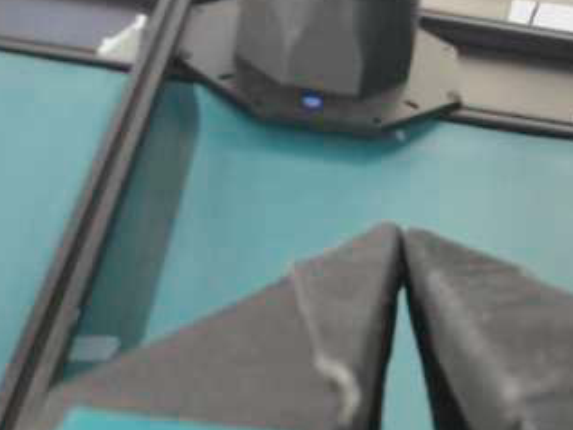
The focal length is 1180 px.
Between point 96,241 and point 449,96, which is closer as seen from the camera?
point 96,241

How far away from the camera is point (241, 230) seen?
2.213 ft

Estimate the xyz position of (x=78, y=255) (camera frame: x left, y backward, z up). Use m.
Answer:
(0.100, -0.579, -0.020)

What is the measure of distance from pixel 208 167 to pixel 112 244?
0.10 m

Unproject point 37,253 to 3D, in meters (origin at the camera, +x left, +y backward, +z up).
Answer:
(0.131, -0.630, -0.020)

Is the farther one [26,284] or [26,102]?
[26,102]

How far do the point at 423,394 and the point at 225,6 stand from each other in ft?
1.41

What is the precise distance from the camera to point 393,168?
29.81 inches

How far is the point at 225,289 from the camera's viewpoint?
627 mm

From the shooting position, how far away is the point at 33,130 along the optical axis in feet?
2.41

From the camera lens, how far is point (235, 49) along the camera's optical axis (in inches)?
33.00

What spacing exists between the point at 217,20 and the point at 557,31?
28.6cm

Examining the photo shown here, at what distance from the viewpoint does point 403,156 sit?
2.537 feet

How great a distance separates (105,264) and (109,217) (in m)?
0.03

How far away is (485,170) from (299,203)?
142 millimetres

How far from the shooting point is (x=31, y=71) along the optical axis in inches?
31.36

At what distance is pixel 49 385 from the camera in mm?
500

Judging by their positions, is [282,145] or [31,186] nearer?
[31,186]

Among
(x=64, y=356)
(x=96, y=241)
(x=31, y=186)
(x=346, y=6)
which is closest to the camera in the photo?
(x=64, y=356)

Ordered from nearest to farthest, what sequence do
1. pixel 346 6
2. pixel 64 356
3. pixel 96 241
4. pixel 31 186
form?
pixel 64 356 < pixel 96 241 < pixel 31 186 < pixel 346 6

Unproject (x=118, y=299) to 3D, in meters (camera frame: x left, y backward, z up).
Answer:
(0.085, -0.607, -0.043)

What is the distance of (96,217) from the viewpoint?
0.61 metres

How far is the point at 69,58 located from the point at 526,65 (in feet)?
1.18
